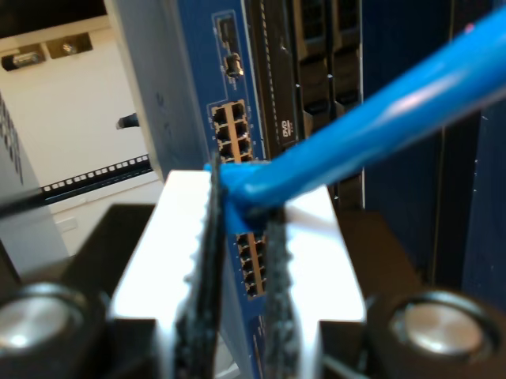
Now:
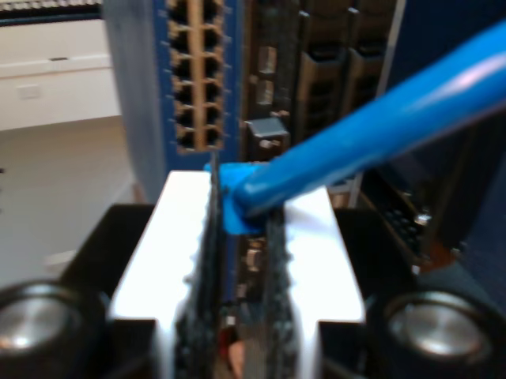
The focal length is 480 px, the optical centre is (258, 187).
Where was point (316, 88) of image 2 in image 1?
hidden
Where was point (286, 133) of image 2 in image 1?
hidden
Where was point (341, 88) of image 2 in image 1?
hidden
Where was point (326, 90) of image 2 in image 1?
hidden
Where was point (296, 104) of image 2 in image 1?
hidden
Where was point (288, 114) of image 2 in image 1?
hidden
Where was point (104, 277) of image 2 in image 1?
on the gripper
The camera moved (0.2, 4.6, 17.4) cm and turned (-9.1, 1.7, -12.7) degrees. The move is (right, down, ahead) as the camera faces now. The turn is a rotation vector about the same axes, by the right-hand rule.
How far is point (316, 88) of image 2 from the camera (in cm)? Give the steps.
Same point in image 1: hidden, so can't triangulate
Depth by eye ≈ 26.9 cm
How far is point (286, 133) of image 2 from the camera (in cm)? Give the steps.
Same point in image 1: hidden, so can't triangulate
Depth by eye ≈ 27.0 cm
